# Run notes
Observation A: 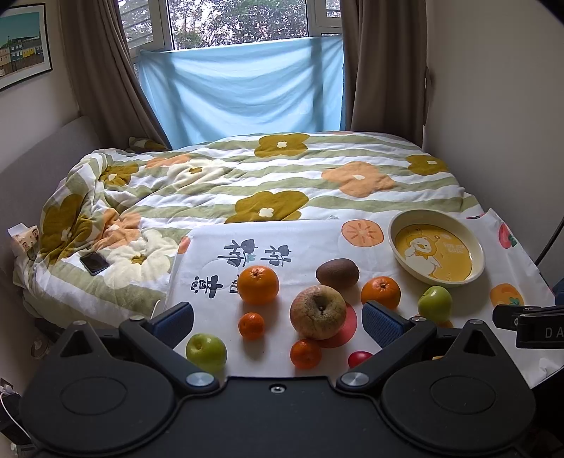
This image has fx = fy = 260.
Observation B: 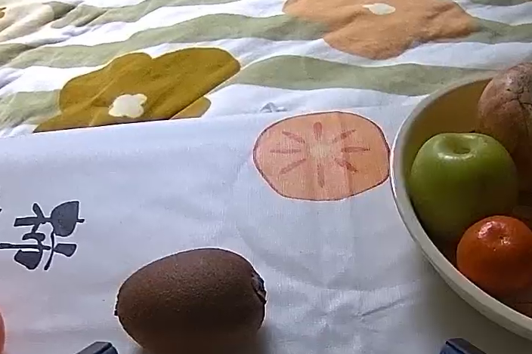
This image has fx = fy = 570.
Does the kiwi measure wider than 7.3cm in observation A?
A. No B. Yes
A. No

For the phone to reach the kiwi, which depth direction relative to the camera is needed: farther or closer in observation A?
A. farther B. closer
B. closer

